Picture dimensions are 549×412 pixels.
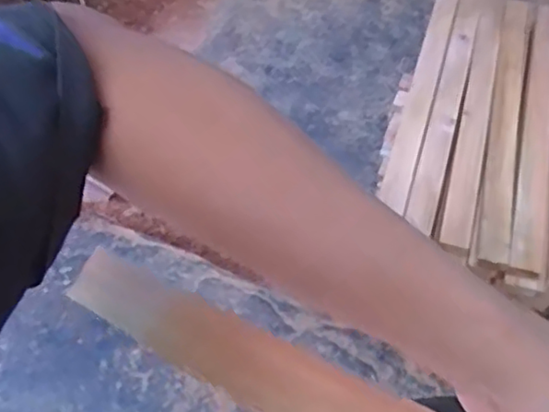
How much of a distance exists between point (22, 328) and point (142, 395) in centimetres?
23.4

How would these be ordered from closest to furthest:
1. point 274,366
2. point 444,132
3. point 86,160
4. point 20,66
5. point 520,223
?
point 20,66 → point 86,160 → point 274,366 → point 520,223 → point 444,132

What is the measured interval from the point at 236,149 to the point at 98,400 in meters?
0.73

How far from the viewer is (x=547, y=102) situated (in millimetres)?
1061

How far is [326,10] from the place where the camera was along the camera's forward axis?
4.864ft

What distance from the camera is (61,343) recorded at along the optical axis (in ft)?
3.23

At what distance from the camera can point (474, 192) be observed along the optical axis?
94.2cm

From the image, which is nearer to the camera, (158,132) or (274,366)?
(158,132)

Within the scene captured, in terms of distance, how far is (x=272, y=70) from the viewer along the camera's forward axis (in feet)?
4.52

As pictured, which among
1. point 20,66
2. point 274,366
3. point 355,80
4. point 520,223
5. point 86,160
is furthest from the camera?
point 355,80

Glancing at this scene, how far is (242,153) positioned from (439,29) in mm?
1011

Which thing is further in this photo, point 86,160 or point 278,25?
point 278,25

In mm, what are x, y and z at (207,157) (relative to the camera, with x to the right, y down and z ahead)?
(-30, -22, 287)

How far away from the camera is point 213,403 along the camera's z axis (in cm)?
89.4

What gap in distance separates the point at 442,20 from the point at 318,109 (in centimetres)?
29.8

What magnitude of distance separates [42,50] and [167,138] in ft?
0.20

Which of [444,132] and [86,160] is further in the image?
[444,132]

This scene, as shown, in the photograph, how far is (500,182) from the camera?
3.120ft

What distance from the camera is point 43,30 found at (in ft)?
0.88

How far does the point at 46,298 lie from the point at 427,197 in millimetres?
615

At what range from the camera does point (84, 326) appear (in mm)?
1015

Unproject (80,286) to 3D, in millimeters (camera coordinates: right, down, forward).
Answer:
(-134, 55, 450)

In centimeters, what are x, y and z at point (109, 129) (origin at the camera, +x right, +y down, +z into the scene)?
(-7.2, -3.3, 27.9)
